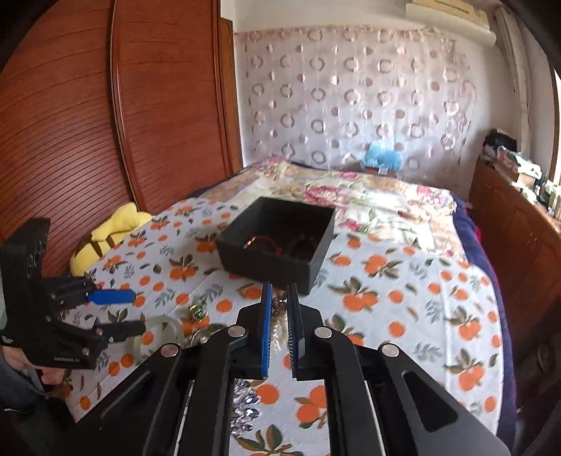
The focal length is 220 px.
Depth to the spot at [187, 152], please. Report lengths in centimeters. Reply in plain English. 105.4 centimetres from the camera.
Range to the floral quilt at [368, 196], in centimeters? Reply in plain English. Around 110.8 centimetres.
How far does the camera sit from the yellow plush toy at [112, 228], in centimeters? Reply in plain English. Approximately 56.1 centimetres.
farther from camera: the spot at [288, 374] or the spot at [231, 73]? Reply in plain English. Looks like the spot at [231, 73].
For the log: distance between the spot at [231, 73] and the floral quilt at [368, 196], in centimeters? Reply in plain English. Around 189.4 centimetres.
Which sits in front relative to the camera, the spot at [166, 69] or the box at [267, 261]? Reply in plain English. The box at [267, 261], it seems.
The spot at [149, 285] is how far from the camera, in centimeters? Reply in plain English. The spot at [149, 285] sits about 28.0 centimetres away.
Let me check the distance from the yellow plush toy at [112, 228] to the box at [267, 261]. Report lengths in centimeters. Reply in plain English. About 62.7 centimetres, straight-line.
